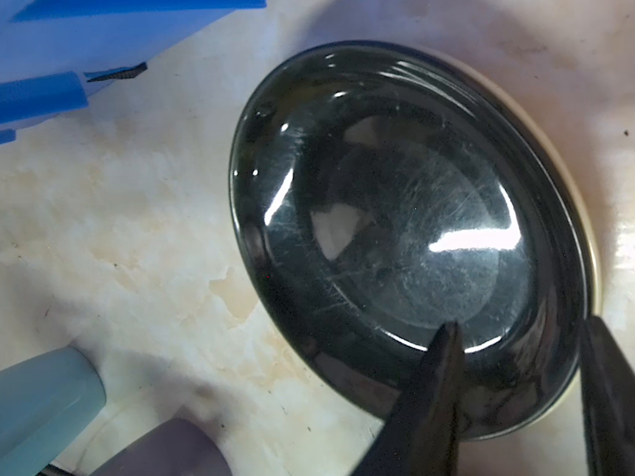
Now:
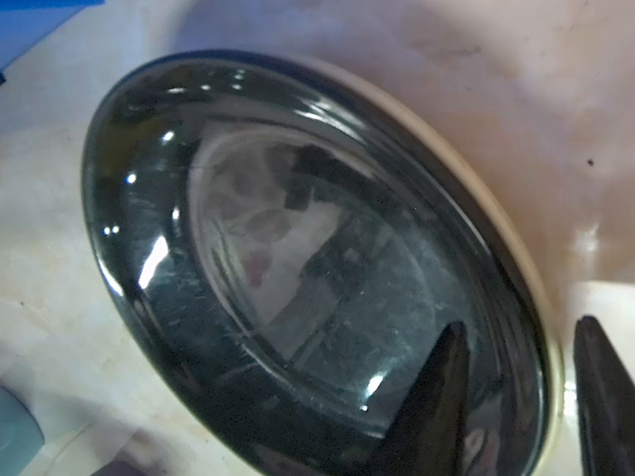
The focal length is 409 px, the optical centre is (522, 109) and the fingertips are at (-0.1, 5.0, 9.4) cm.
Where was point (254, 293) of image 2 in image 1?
[347, 241]
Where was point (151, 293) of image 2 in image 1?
[267, 234]
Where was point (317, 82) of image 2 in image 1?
[437, 62]
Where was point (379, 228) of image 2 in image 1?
[460, 183]
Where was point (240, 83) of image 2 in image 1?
[379, 65]
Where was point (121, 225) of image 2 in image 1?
[257, 176]
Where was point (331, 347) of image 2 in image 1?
[407, 287]
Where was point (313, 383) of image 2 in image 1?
[387, 320]
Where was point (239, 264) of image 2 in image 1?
[339, 216]
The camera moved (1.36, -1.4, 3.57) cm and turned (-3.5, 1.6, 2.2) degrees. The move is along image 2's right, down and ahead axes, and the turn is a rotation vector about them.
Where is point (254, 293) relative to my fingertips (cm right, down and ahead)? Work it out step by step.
In image 1: (347, 241)
Lens distortion: small
Corrected for the turn = (347, 241) rotated by (3.5, -1.6, -2.2) degrees = (341, 222)
Disparity in x = 341 - 254 = 87 px
Pixels from centre = 341 - 522 = -181 px
Depth = (focal length · move right - pixels from centre · move ahead) / disparity = (409 · 1.36 - (-181) · 3.57) / 87 = (556.24 - (-646.17)) / 87 = 1202.41 / 87 = 13.8 cm
Right of the camera ≈ -9.0 cm
Down from the camera ≈ 5.8 cm
Offset = (right, down, depth) - fingertips = (-9.0, 5.8, 13.8) - (-0.1, 5.0, 9.4) = (-8.9, 0.8, 4.4) cm
If I closed now, would that point be between the fingertips? no
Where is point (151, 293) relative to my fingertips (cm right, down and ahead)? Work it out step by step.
In image 1: (267, 234)
Lens distortion: small
Corrected for the turn = (267, 234) rotated by (3.5, -1.6, -2.2) degrees = (260, 219)
Disparity in x = 260 - 151 = 109 px
Pixels from centre = 260 - 522 = -262 px
Depth = (focal length · move right - pixels from centre · move ahead) / disparity = (409 · 1.36 - (-262) · 3.57) / 109 = (556.24 - (-935.34)) / 109 = 1491.58 / 109 = 13.7 cm
Right of the camera ≈ -12.4 cm
Down from the camera ≈ 5.8 cm
Offset = (right, down, depth) - fingertips = (-12.4, 5.8, 13.7) - (-0.1, 5.0, 9.4) = (-12.3, 0.8, 4.3) cm
If I closed now, would that point be between the fingertips? no
